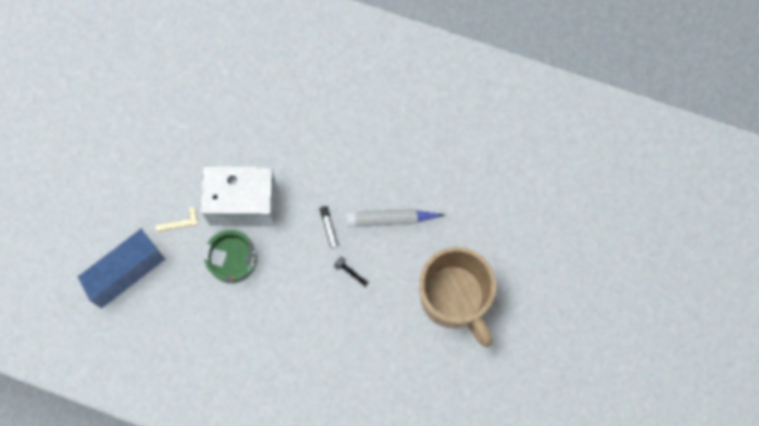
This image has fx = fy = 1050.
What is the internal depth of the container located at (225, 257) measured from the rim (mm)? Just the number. 17
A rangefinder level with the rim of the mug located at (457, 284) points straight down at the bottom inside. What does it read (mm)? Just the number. 63
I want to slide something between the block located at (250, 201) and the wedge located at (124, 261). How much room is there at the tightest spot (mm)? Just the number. 55
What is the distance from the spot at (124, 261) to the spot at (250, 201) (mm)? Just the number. 141
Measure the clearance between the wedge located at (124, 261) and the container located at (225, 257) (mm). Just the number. 41
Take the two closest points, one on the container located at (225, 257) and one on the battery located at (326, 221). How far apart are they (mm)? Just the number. 73
